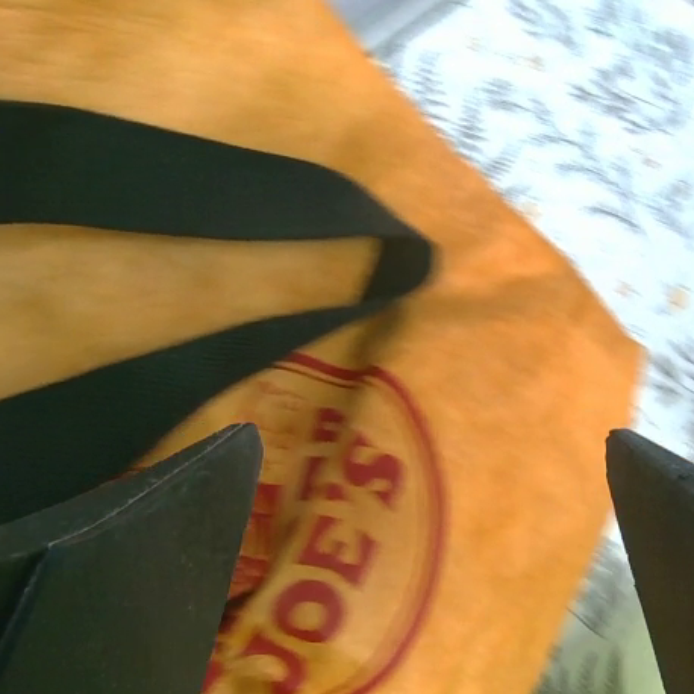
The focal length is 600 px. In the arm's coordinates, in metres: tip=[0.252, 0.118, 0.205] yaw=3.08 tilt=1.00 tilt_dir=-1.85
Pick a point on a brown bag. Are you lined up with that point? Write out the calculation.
Brown bag: at (429, 511)
Where the gripper would land if lowered vertically: (376, 435)
Error right in the picture ≈ 0.019 m
Error up in the picture ≈ -0.027 m
Picture right, in the arm's axes = (cos(yaw), sin(yaw)) = (cos(3.08), sin(3.08)) = (-0.998, 0.062)
Picture up, in the arm's axes = (-sin(yaw), cos(yaw)) = (-0.062, -0.998)
Move = error right · picture right + error up · picture up = 0.019 · (-0.998, 0.062) + (-0.027) · (-0.062, -0.998) = (-0.017, 0.028) m
Goal = tip + move = (0.252, 0.118) + (-0.017, 0.028) = (0.235, 0.146) m
Distance to move = √((-0.017)² + 0.028²) = 0.033 m
Lined up (within 0.02 m)? 0.033 ≥ 0.02, so no
